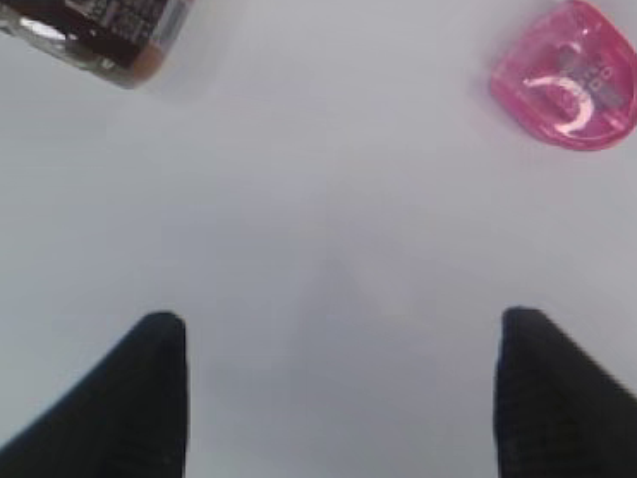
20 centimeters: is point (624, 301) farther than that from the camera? Yes
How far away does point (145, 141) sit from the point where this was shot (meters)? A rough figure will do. Looks like 0.25 meters.
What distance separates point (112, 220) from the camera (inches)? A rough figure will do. 10 inches or so.
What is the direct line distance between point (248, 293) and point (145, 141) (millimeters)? About 55 millimeters apart.
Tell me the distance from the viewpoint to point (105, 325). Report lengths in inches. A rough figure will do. I'd estimate 10 inches.
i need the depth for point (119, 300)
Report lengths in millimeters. Close to 255 millimeters.
